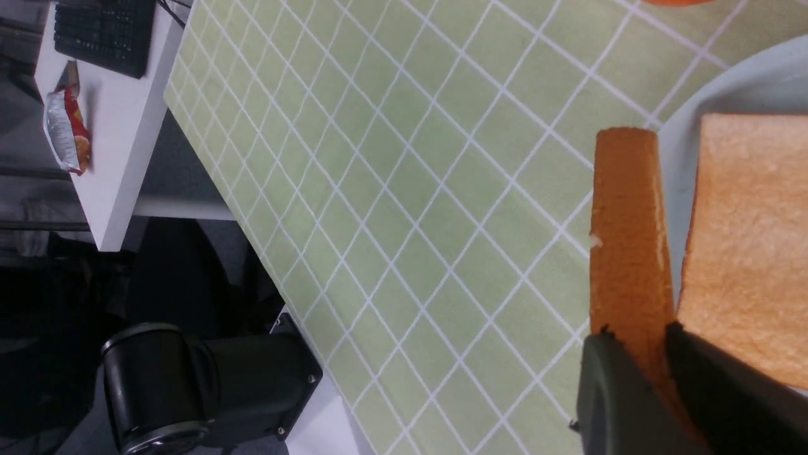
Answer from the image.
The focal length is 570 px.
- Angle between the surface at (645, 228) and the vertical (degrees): 40
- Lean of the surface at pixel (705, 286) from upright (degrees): 78
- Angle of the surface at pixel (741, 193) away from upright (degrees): 58
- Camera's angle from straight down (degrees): 47
